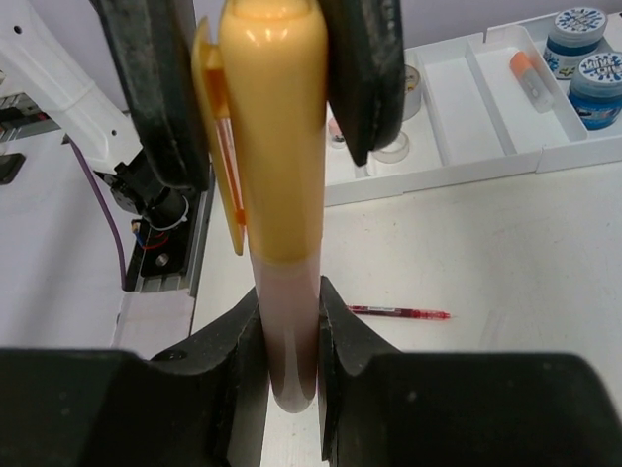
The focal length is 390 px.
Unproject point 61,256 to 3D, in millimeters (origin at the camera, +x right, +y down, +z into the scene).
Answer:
(-402, 37, 622)

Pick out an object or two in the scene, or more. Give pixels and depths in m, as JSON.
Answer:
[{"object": "divided tray", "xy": [471, 168], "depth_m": 0.482}, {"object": "yellow-capped marker", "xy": [271, 127], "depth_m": 0.059}]

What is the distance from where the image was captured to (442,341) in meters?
0.402

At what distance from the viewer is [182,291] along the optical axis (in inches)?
20.53

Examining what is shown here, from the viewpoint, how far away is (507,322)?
396 mm

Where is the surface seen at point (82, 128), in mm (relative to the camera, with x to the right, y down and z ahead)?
(-242, -111, 411)

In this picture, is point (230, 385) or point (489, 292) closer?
point (230, 385)

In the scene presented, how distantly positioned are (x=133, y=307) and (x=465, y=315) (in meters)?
0.425

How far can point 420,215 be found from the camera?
49.4 cm

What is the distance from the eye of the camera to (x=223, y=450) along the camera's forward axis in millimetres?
73

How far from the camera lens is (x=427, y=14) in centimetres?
64.8

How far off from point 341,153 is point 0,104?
32.84 inches

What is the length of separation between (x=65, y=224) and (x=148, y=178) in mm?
290

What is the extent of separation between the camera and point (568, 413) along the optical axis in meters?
0.031

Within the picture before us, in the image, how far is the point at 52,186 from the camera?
0.731 metres

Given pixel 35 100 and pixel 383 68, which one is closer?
pixel 383 68

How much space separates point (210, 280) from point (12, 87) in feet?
2.616

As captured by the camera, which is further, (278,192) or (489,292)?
(489,292)
